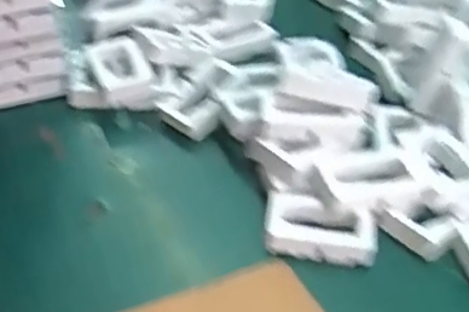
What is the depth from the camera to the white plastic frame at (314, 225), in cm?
41.7
